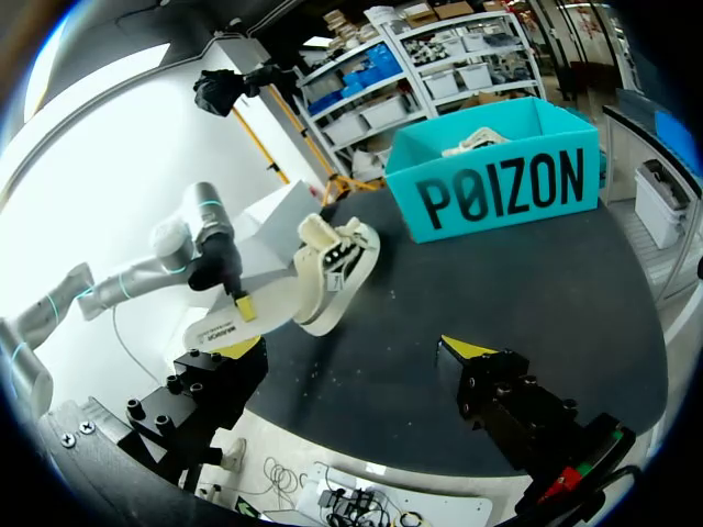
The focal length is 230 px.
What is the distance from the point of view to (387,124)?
78.06 inches

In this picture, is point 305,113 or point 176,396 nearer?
point 176,396

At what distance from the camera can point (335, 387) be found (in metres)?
0.32

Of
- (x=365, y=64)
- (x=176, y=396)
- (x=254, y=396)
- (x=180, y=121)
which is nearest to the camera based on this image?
(x=176, y=396)

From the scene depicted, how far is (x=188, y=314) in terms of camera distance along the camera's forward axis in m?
1.29

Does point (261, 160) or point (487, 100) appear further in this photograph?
point (261, 160)

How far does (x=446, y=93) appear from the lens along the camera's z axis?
1.54 meters

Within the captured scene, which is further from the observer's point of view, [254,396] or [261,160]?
[261,160]

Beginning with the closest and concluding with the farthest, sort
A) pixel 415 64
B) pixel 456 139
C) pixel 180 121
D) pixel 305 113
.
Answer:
pixel 456 139 → pixel 180 121 → pixel 415 64 → pixel 305 113

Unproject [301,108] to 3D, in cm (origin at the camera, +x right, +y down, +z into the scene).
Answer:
(-53.1, -155.8, 197.7)

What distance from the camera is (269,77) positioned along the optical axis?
1510 millimetres

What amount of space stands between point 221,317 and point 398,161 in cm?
45.0

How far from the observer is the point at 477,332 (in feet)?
0.87

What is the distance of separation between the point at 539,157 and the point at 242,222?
103.2 cm

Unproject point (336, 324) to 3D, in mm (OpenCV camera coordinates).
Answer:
(-30, 116, 407)

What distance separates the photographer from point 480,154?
27.7 cm

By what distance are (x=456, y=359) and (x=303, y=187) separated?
0.77 meters

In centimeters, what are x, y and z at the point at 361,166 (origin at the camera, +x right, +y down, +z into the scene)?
(10.7, -116.1, 272.3)

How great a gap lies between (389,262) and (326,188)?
208.7cm

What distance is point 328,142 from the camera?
7.855ft

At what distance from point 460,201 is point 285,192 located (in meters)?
0.64

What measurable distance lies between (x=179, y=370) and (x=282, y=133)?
2.53 metres

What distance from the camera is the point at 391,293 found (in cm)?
39.3
